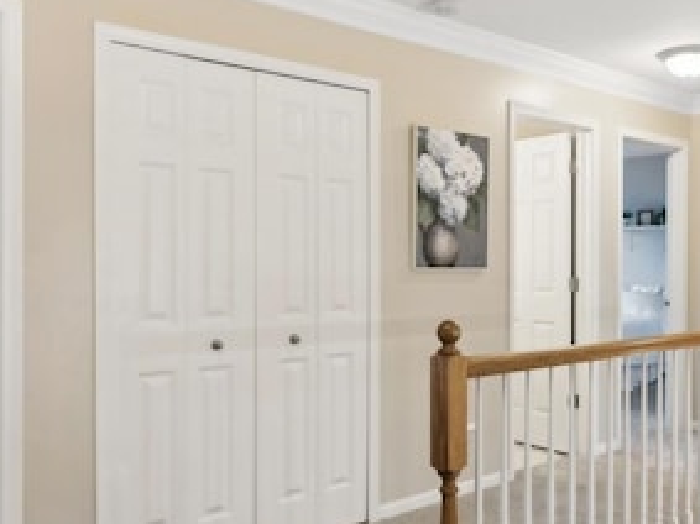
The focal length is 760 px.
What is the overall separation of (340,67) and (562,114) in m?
1.56

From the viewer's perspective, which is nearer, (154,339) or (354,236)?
(154,339)

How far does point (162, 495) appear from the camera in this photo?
2976mm

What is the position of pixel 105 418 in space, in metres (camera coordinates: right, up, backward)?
(-0.84, -0.55, -2.85)

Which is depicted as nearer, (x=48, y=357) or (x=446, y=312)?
(x=48, y=357)

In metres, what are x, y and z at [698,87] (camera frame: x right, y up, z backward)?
(2.37, 1.19, -4.89)

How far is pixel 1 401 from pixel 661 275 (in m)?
5.99

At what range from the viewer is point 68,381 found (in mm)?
2786

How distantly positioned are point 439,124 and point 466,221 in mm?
509

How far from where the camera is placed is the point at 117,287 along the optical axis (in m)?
2.88

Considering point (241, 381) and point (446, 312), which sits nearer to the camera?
point (241, 381)

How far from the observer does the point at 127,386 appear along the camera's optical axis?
114 inches

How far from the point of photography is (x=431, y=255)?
12.3 feet

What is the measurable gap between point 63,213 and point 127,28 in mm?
712

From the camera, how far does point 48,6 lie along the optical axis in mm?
2736

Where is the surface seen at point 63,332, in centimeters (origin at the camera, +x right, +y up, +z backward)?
(-96, -24, -277)

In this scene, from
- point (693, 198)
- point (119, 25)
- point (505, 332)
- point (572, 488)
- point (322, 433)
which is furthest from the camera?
point (693, 198)

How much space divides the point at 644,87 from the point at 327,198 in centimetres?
255

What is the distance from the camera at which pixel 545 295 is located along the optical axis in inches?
187

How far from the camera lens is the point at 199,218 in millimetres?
3048

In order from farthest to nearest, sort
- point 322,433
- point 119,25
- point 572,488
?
point 322,433, point 119,25, point 572,488

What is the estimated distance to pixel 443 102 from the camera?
3.81 meters

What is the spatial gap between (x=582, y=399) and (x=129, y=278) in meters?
2.96
